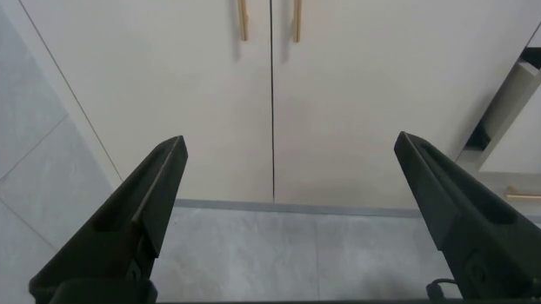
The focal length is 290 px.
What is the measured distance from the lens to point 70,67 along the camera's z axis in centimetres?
51.0

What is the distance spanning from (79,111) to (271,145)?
0.397m

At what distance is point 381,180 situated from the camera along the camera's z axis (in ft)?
2.151

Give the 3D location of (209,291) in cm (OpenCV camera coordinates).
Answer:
(-15.0, 34.0, 68.4)

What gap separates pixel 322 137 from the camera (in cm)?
58.3

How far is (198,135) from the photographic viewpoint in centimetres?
59.9

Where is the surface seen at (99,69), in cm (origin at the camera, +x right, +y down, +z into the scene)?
(-30.6, -14.9, 50.8)

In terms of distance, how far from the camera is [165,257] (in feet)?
2.448

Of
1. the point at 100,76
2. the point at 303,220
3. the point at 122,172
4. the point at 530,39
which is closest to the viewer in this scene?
the point at 530,39

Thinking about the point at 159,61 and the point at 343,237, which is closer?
the point at 159,61

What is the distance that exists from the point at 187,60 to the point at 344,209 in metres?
0.581

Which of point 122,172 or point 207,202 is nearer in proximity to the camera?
point 122,172

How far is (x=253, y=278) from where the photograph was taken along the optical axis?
27.75 inches

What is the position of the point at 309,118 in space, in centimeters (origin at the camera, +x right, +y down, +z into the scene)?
(7.4, -6.5, 55.3)

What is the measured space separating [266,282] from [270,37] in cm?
56.1

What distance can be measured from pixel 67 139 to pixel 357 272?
0.730 m

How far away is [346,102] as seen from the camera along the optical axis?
0.523 metres

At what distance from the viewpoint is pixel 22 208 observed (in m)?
0.494

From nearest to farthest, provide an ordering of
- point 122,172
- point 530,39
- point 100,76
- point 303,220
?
point 530,39 < point 100,76 < point 122,172 < point 303,220

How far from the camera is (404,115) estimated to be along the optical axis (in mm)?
532

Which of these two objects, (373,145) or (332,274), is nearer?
(373,145)

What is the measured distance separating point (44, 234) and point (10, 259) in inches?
2.64

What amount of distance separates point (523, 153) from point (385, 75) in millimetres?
278
